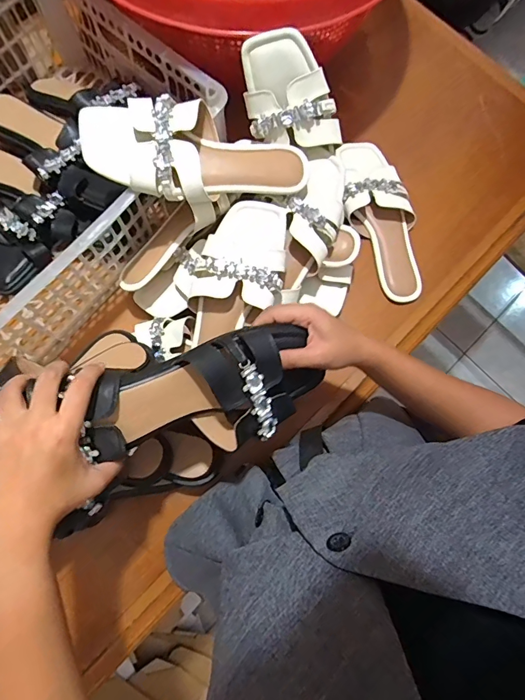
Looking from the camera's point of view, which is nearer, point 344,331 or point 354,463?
point 354,463

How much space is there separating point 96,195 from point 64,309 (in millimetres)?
150

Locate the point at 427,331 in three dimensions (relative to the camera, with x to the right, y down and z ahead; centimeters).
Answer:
(22.9, -2.6, 57.1)

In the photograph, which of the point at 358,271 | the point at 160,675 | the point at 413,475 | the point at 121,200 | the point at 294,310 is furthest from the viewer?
the point at 160,675

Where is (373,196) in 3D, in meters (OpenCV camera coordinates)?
(0.154, -0.212, 0.569)

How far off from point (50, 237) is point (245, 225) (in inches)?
10.59

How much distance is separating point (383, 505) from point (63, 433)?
8.91 inches

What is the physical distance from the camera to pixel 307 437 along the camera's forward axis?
0.435m

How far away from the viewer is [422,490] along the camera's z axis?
0.802 feet

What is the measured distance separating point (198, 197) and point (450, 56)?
52.5cm

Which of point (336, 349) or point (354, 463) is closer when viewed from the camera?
point (354, 463)

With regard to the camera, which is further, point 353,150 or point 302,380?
point 353,150

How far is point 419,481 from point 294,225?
1.111 ft

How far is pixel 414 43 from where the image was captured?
0.665 metres

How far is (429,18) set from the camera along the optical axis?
673mm

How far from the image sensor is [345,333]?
1.297ft

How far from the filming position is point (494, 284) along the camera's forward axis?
136.9 cm

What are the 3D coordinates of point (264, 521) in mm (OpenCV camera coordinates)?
(1, 133, 316)

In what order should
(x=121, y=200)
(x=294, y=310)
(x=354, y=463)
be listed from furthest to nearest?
(x=121, y=200)
(x=294, y=310)
(x=354, y=463)

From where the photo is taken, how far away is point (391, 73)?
0.655 metres

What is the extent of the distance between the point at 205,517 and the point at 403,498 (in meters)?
0.269

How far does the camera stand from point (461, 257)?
0.591 meters

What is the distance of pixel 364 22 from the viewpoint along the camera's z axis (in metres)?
0.655
